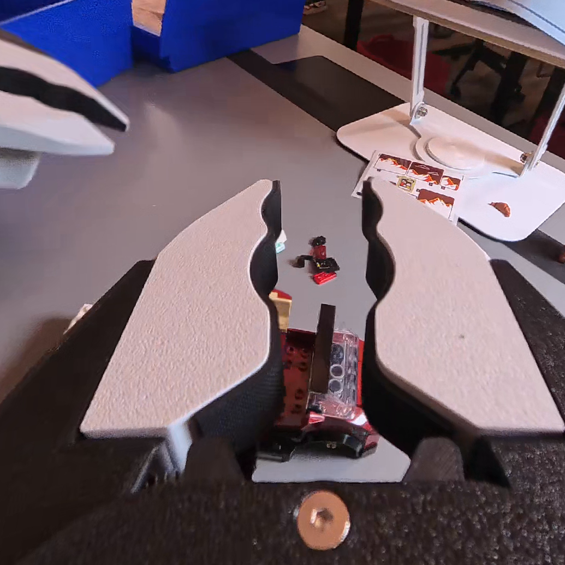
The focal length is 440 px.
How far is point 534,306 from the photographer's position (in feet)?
0.263

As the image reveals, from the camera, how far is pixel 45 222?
35.1 cm

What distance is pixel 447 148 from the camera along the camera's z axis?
44.1 centimetres

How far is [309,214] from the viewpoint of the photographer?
374 mm

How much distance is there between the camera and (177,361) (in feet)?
0.254

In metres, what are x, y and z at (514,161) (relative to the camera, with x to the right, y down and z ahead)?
(0.252, -0.133, 0.436)

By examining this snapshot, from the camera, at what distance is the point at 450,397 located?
0.068 m

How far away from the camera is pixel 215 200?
1.247ft

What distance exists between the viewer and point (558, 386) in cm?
6.8

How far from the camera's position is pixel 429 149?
0.436 meters
